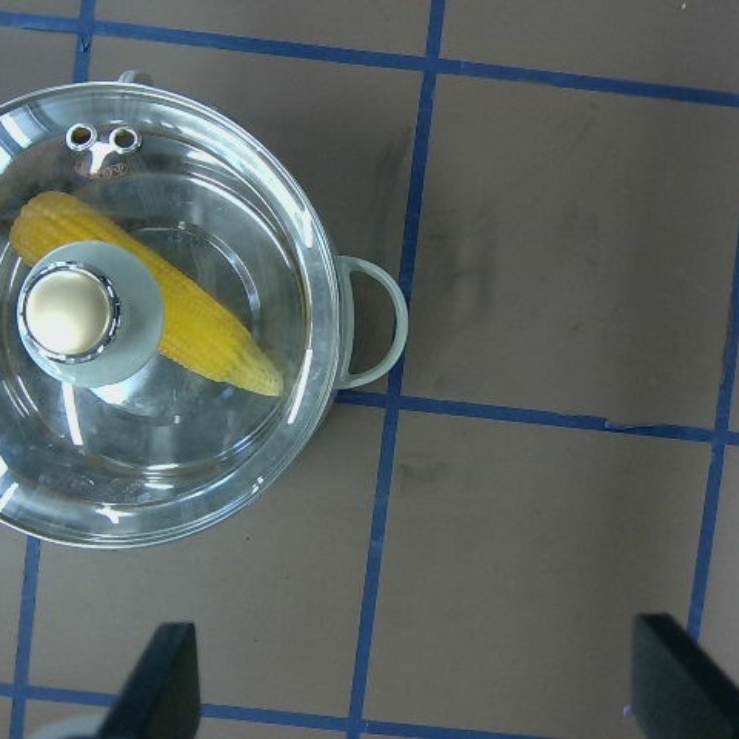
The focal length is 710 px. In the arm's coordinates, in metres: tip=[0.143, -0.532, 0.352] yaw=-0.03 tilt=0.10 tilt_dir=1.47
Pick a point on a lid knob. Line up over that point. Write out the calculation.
Lid knob: pixel (70, 316)
Spot straight below the gripper: (371, 456)
Gap right in the image ≈ -0.134 m
Gap up in the image ≈ 0.085 m
Image right, in the arm's axes = (cos(yaw), sin(yaw)) = (cos(-0.03), sin(-0.03)) = (1.000, -0.030)
Image up, in the arm's axes = (-sin(yaw), cos(yaw)) = (0.030, 1.000)
Move = gap right · image right + gap up · image up = -0.134 · (1.000, -0.030) + 0.085 · (0.030, 1.000) = (-0.131, 0.089) m
Goal = tip + move = (0.143, -0.532) + (-0.131, 0.089) = (0.012, -0.443) m
Distance to move = √((-0.131)² + 0.089²) = 0.158 m
Already lined up (within 0.02 m)? 0.158 ≥ 0.02, so no
